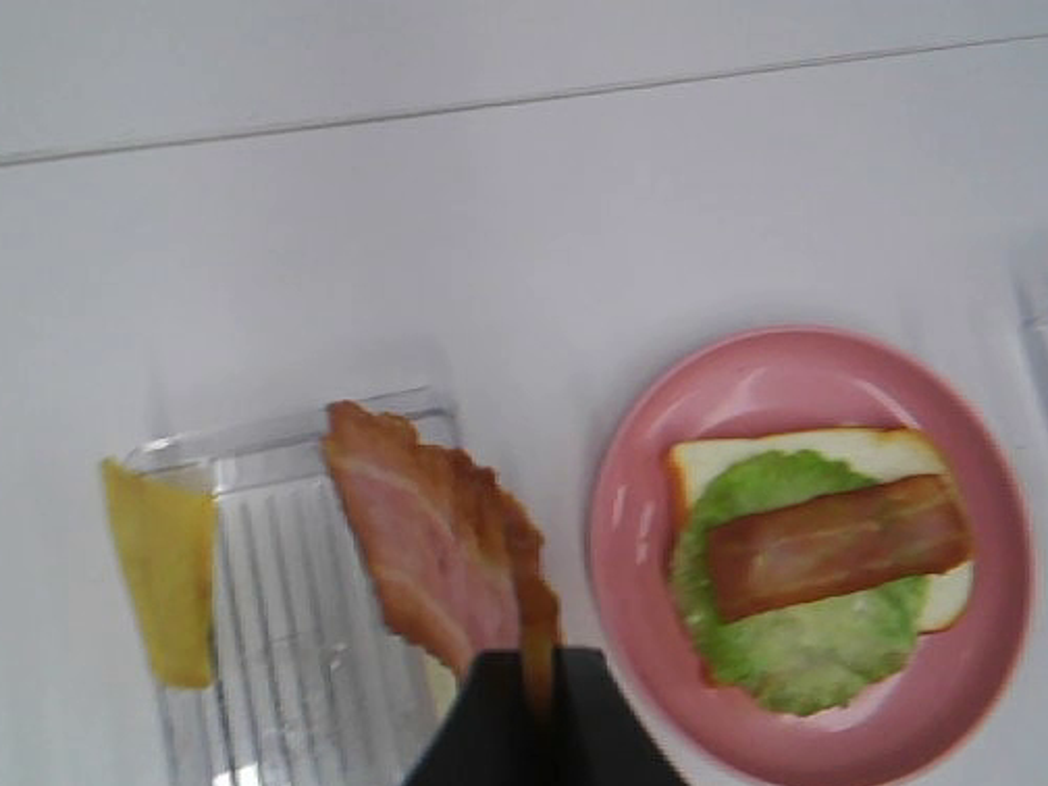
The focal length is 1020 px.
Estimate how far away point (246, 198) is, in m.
0.485
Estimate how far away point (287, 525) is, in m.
0.456
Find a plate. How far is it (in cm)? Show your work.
Pixel: (780, 379)
Opposite edges: (646, 390), (978, 723)
Apparent span = √((978 − 646)² + (723 − 390)²) = 470 px
Actual span ≈ 20.7 cm
Depth = focal length × actual span ÷ apparent span = 1020 × 20.7 ÷ 470 = 44.9 cm
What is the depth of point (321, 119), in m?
0.501
